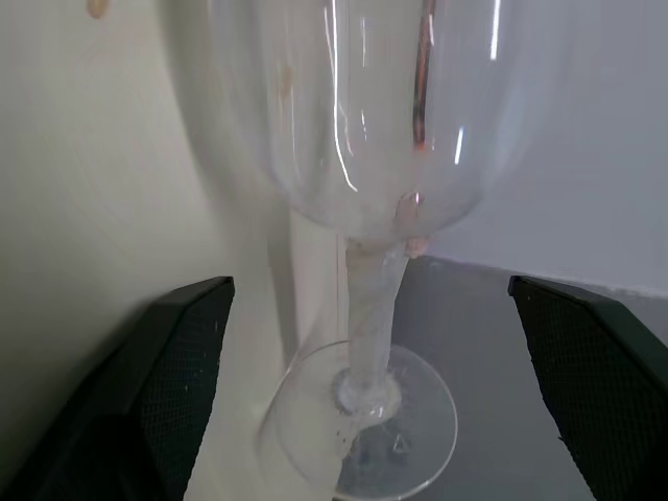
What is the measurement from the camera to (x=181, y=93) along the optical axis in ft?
0.294

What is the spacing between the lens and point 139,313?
0.271ft

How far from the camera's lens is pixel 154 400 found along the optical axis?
2.41 inches

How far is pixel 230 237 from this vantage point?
0.113 m

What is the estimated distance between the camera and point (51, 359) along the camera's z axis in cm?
6.9

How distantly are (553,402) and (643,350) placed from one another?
0.082 ft

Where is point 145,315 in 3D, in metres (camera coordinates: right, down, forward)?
(-0.031, 0.011, 0.071)

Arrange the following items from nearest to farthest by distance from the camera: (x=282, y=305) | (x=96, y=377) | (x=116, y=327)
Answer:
(x=96, y=377)
(x=116, y=327)
(x=282, y=305)

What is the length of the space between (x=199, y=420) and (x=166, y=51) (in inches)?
2.92

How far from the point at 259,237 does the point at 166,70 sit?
57 millimetres

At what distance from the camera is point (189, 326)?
0.240 feet

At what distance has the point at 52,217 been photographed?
6.6 centimetres

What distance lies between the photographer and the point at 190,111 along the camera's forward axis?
3.66 inches

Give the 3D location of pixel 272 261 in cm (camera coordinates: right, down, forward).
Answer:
(-1.9, 0.4, 14.4)

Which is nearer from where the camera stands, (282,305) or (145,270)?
(145,270)

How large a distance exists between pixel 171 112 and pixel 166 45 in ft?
0.043

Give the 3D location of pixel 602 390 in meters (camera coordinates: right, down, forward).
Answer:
(0.048, 0.024, 0.070)

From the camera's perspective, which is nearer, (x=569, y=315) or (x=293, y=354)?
(x=569, y=315)

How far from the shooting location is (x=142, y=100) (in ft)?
0.264

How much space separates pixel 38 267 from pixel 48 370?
18 mm

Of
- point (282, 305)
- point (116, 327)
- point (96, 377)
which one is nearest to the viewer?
point (96, 377)

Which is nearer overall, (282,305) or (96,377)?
(96,377)
